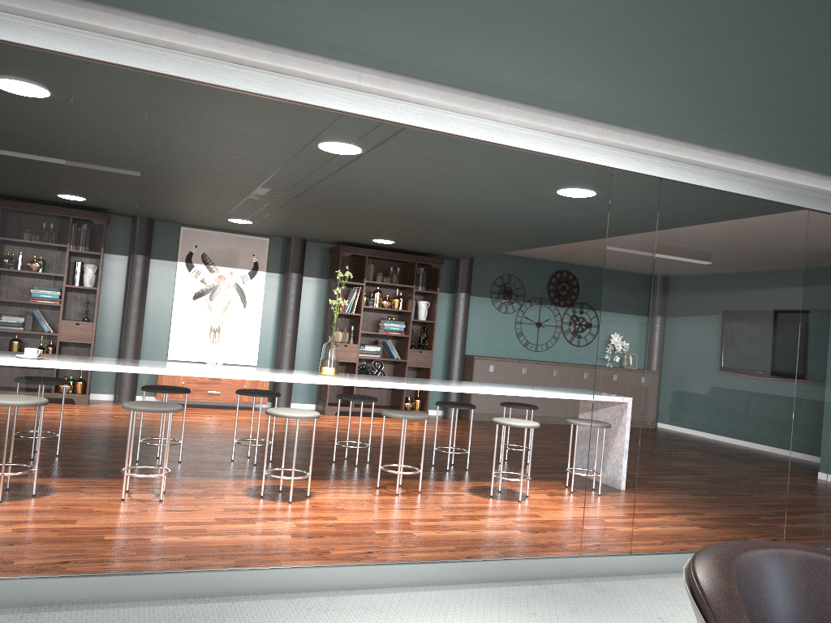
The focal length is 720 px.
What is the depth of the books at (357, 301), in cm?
864.2
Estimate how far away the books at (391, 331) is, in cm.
883.9
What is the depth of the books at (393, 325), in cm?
883.4
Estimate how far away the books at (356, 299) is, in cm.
863.7
